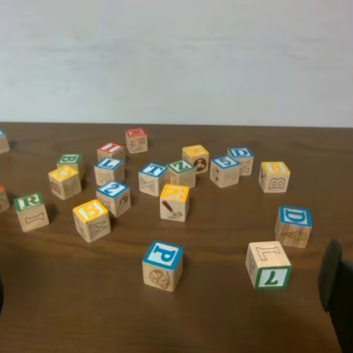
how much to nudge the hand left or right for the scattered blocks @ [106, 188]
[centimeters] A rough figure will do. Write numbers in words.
Six centimetres left
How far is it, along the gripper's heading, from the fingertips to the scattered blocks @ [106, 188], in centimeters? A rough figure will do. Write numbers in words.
Twenty-seven centimetres
